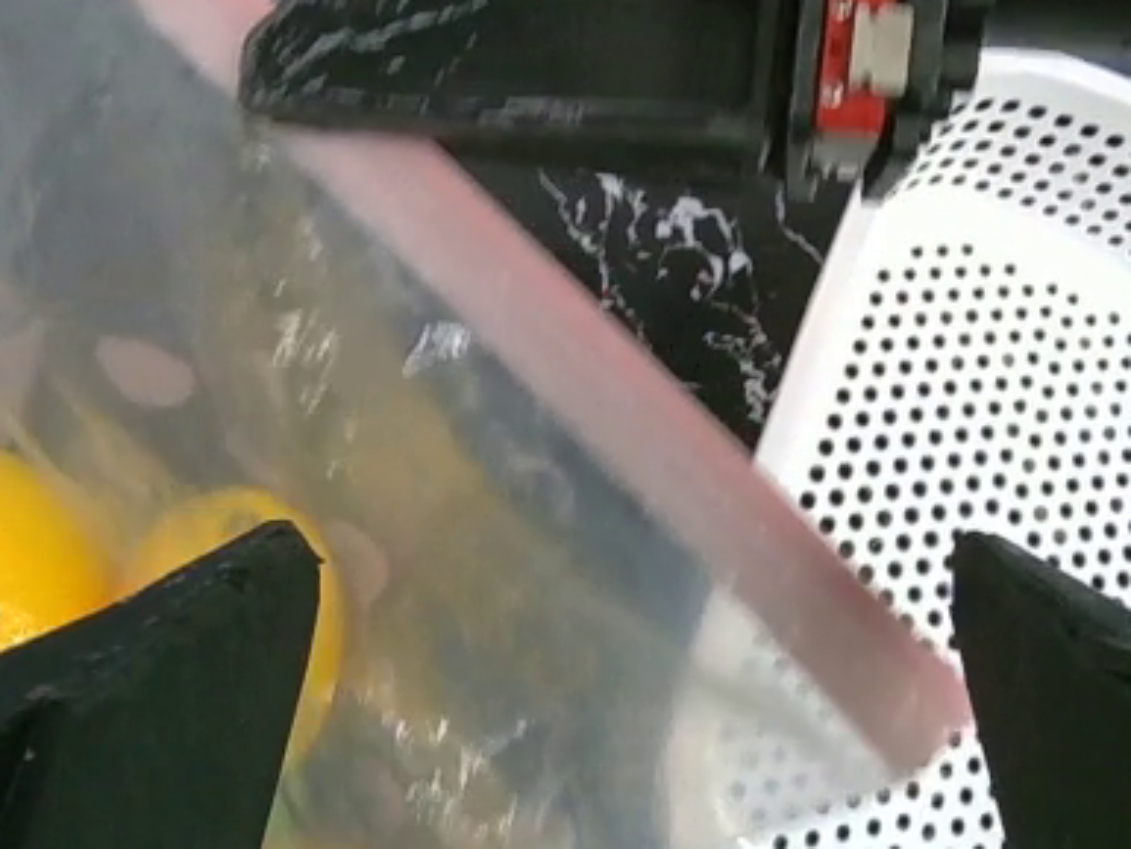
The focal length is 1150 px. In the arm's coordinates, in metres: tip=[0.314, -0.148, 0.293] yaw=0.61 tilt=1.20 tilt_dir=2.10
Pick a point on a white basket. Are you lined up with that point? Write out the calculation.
White basket: pixel (1114, 345)
Spot straight below the gripper: (473, 695)
Offset right in the picture: about 0.273 m
Offset up in the picture: about 0.158 m
Picture right, in the arm's axes = (cos(yaw), sin(yaw)) = (cos(0.61), sin(0.61)) = (0.820, 0.573)
Picture up, in the arm's axes = (-sin(yaw), cos(yaw)) = (-0.573, 0.820)
Move = offset right * picture right + offset up * picture up = 0.273 * (0.820, 0.573) + 0.158 * (-0.573, 0.820) = (0.133, 0.286) m
Target = tip + move = (0.314, -0.148) + (0.133, 0.286) = (0.447, 0.138) m
Distance to move = sqrt(0.133^2 + 0.286^2) = 0.315 m
Lined up (within 0.02 m)? 0.315 >= 0.02, so no
